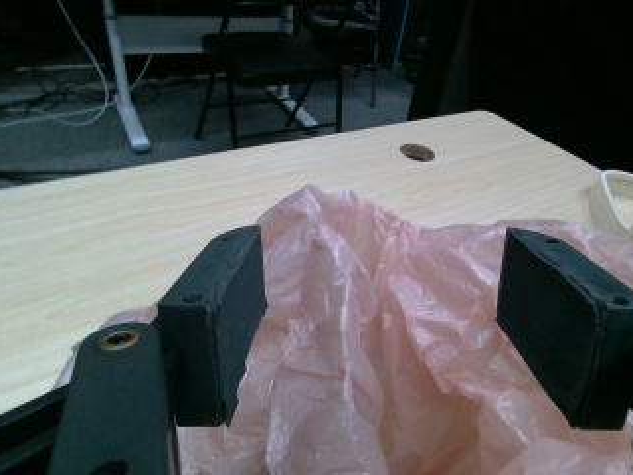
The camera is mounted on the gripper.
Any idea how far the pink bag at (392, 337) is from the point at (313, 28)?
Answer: 2.19 m
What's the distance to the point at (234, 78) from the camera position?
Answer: 1.37 m
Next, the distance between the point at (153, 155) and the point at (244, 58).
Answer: 0.55 m
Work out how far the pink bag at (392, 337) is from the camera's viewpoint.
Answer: 0.22 m
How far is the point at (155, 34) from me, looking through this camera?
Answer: 1.81 m
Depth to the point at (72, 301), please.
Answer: 0.33 m
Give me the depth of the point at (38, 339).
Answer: 0.30 m
